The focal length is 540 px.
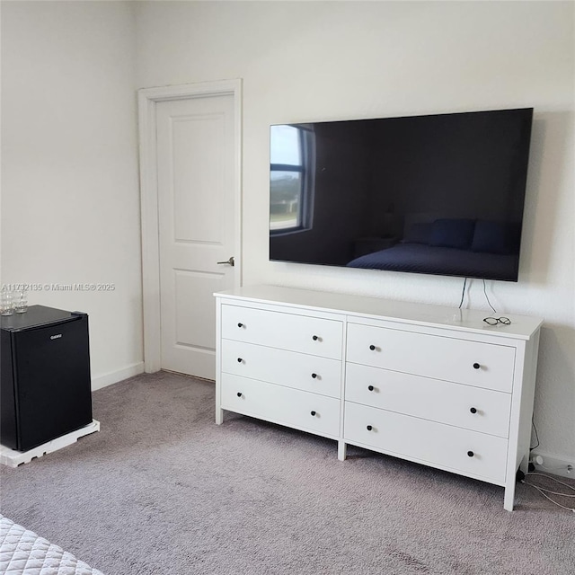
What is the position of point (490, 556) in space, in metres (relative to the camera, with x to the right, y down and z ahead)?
(0.77, 1.02, 2.05)

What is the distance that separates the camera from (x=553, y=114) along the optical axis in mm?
2516

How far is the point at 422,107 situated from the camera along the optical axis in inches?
112

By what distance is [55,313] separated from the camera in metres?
2.96

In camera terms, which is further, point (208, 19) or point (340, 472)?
point (208, 19)

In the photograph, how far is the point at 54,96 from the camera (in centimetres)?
328

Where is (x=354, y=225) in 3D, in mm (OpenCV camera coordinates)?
(369, -339, 2990)

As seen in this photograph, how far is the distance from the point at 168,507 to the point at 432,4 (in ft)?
8.91

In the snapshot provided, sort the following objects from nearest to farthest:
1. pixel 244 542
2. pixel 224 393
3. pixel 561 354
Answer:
pixel 244 542, pixel 561 354, pixel 224 393

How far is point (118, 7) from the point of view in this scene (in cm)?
363

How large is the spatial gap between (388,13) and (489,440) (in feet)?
7.24

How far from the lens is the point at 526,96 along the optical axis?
2.57 meters

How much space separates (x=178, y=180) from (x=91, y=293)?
0.99 metres

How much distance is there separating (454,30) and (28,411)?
2.84 meters

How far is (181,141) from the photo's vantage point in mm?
3807

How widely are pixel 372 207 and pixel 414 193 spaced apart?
0.80 ft

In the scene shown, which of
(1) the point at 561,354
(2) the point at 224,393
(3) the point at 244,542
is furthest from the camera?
(2) the point at 224,393

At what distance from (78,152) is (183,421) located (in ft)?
5.97

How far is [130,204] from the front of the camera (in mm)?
3879

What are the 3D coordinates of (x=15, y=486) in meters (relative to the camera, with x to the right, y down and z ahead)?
(-1.24, 0.91, 2.47)

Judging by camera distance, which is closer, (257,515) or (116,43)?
(257,515)

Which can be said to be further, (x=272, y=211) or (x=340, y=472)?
(x=272, y=211)

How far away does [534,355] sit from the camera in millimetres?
2520
